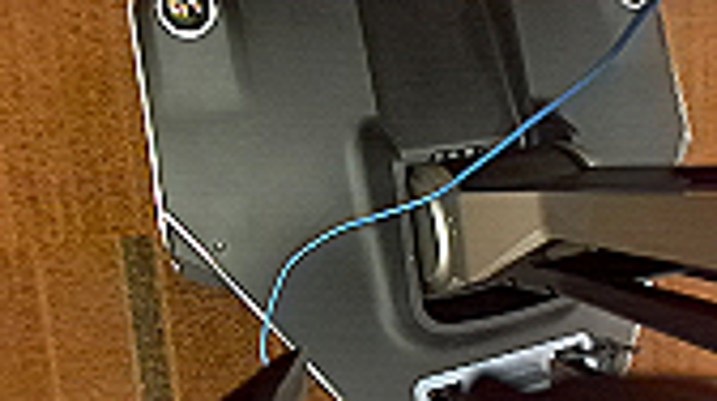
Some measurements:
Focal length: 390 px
What's the camera's distance to the wooden floor near 66,159? No need to be exact. Answer: 60 centimeters
distance from camera to the point at 339,31? No need to be exact. Answer: 41 centimeters
Distance of the point at 27,155 from the lens? No need to be exact. Answer: 59 centimeters
